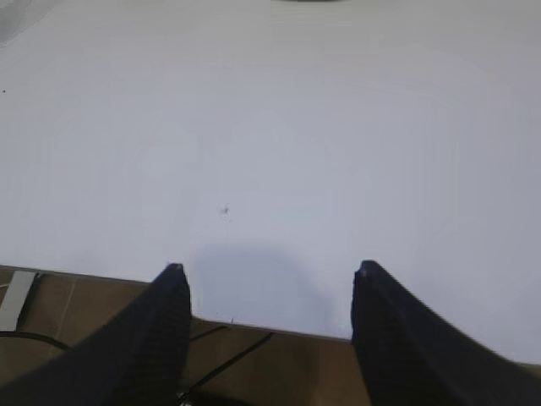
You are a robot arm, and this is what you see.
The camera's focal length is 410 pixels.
A string stretched from the point at (x=378, y=389) to the point at (x=375, y=154) would measure 32 centimeters.
The point at (x=292, y=310) and the point at (x=134, y=144) are 23 centimeters apart.
The point at (x=134, y=144) is at a depth of 43 centimeters.
